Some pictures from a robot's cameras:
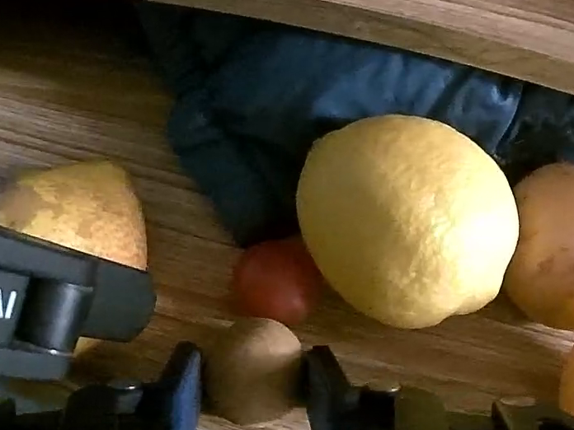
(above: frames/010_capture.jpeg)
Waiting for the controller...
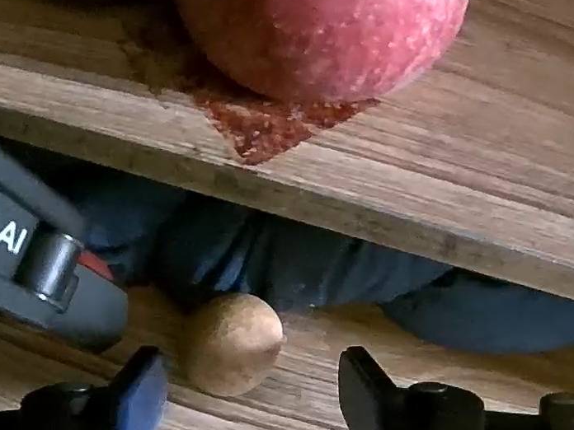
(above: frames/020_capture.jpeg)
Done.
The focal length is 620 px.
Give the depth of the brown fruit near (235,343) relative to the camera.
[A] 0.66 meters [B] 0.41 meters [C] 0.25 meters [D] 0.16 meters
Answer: [D] 0.16 meters
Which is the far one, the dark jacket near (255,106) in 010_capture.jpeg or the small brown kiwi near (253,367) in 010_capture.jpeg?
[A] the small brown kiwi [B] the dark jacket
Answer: [B] the dark jacket
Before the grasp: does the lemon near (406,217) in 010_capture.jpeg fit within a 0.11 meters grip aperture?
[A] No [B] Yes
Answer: [B] Yes
